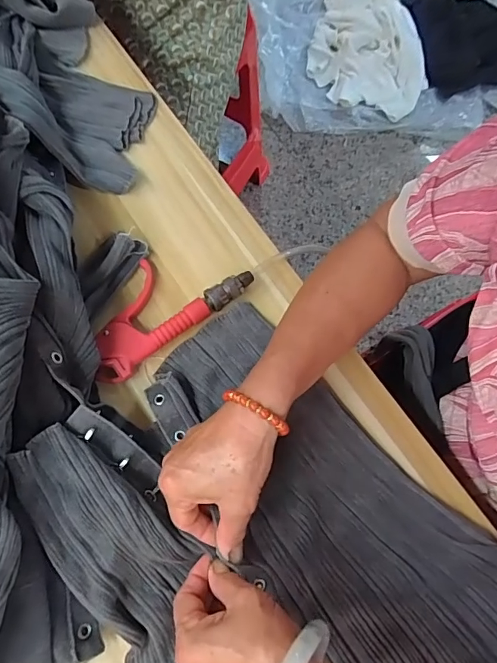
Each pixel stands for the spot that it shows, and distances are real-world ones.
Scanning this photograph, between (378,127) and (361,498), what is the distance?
132.5cm

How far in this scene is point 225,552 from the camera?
0.34 metres

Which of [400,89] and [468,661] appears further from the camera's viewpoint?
[400,89]

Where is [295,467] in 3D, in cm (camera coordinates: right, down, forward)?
(4.0, 11.7, 38.3)

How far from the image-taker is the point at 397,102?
57.09 inches

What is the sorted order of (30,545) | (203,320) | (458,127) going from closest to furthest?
(30,545) < (203,320) < (458,127)

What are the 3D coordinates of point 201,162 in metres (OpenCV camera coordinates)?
(-0.053, -0.186, 0.508)

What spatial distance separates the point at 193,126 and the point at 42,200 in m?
0.43

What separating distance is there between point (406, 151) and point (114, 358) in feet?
4.27

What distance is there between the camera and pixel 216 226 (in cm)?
49.0

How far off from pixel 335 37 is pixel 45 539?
5.368 ft

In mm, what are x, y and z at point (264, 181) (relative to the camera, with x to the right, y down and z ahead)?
(45, -439, 1355)

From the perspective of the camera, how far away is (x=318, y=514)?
1.222ft

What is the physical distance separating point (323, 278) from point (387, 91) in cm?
131.3

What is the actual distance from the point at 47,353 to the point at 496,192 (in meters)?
0.34

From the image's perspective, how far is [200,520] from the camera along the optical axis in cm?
35.0

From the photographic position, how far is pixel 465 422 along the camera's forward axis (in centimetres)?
45.3

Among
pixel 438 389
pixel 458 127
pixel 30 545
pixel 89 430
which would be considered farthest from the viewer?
pixel 458 127

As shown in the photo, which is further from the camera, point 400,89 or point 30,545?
point 400,89

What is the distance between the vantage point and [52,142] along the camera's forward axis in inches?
18.10

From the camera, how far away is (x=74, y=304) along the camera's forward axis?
1.234ft

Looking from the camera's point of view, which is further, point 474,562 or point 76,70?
point 76,70

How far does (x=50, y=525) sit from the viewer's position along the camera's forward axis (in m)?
0.33
